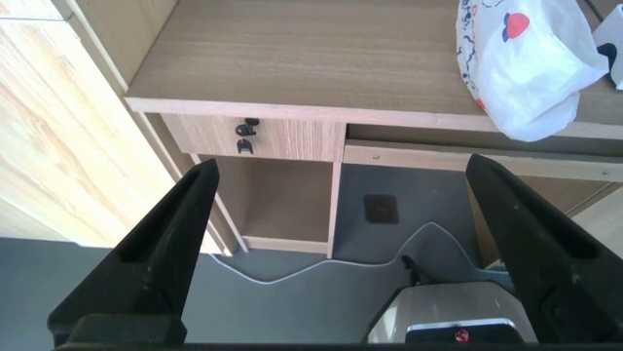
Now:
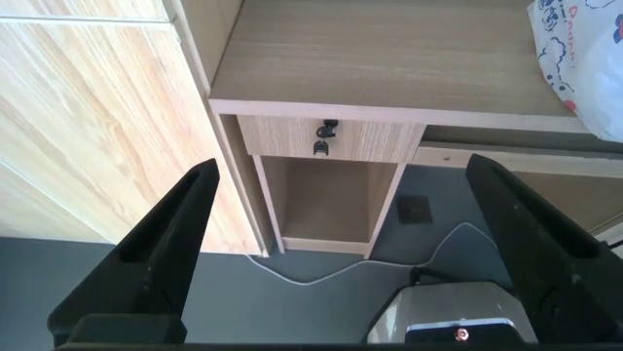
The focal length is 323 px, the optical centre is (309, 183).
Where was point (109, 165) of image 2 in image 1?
[47, 163]
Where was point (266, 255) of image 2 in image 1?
[229, 254]
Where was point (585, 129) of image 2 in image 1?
[495, 127]
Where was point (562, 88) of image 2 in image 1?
[472, 86]
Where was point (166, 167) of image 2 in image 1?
[104, 165]
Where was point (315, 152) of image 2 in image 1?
[240, 150]
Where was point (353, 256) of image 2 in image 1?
[315, 256]
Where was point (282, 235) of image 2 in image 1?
[242, 234]
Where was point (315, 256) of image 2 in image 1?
[278, 255]
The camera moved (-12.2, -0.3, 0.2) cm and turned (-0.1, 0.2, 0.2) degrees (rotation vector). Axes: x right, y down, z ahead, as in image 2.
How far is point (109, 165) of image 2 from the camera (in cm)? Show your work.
Same point in image 1: (47, 163)
Lens distortion: small
Corrected for the turn = (47, 163) rotated by (0.1, -0.2, -0.2) degrees = (45, 163)
Disparity in x = 45 - 109 = -64 px
Pixels from centre = 45 - 309 = -264 px
Depth = (focal length * move right - pixels from centre * move ahead) / disparity = (323 * (-12.2) - (-264) * 0.2) / (-64) = (-3940.6 - (-52.8)) / (-64) = -3887.8 / (-64) = 60.7 cm
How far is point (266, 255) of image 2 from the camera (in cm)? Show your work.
Same point in image 1: (229, 254)
Lens distortion: small
Corrected for the turn = (229, 254) rotated by (0.1, -0.2, -0.2) degrees = (228, 254)
Disparity in x = 228 - 266 = -38 px
Pixels from centre = 228 - 309 = -81 px
Depth = (focal length * move right - pixels from centre * move ahead) / disparity = (323 * (-12.2) - (-81) * 0.2) / (-38) = (-3940.6 - (-16.2)) / (-38) = -3924.4 / (-38) = 103.3 cm
